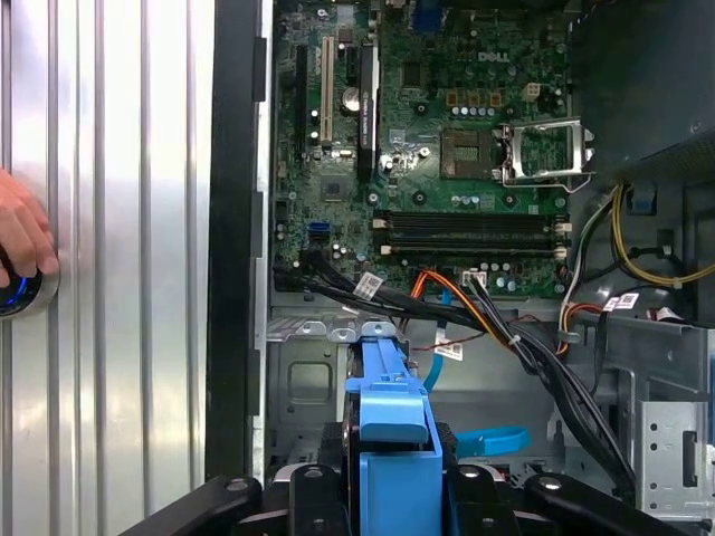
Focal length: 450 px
depth at the cage at column 491, row 439 (centimetres) = 20.5
the spot at pixel column 194, row 431 range from camera (centimetres) = 38.3
the spot at pixel column 673, row 20 depth from viewpoint (centimetres) = 26.3
the spot at pixel column 172, row 333 depth from viewpoint (centimetres) = 38.2
farther-by the spot at pixel column 137, row 517 vs the spot at pixel column 336, row 465 (centimetres) = 26.1
sensor-to-spot at pixel column 44, row 115 distance (centimetres) = 38.0
sensor-to-spot at pixel column 189, row 255 distance (centimetres) = 38.3
